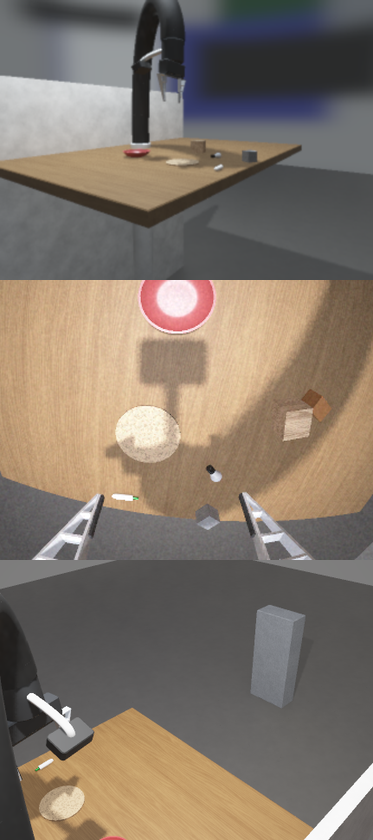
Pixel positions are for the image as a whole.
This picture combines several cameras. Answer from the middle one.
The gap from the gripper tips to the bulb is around 21 cm.
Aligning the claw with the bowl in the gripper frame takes 1 cm to the right and 14 cm up.
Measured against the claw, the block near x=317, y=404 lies right.
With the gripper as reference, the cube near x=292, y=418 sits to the right.
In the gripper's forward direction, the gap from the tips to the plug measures 17 cm.
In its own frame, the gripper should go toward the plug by 9 cm to the left and 18 cm down.
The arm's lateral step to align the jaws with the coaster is 4 cm to the left.
